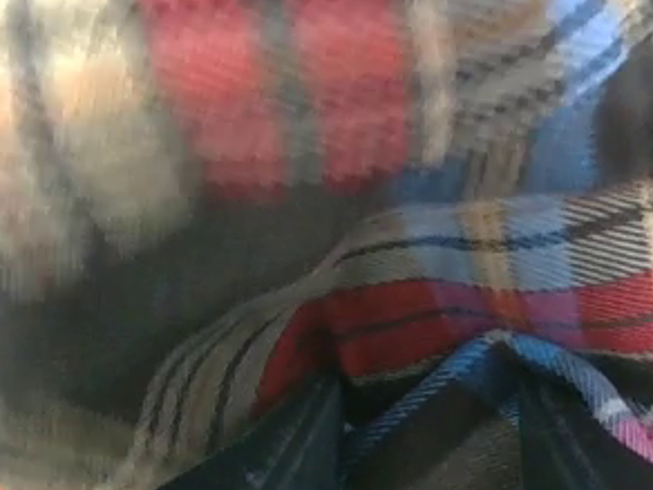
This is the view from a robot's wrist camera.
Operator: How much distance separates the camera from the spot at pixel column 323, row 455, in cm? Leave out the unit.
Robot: 12.3
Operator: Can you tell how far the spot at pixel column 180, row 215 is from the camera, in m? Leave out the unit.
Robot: 0.136
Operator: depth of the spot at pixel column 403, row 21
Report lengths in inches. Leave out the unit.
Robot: 4.7
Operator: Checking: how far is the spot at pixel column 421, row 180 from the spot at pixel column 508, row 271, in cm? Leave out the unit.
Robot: 1.9
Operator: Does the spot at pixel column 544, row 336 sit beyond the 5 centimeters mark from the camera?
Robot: yes
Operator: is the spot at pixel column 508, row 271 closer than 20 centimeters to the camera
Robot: yes
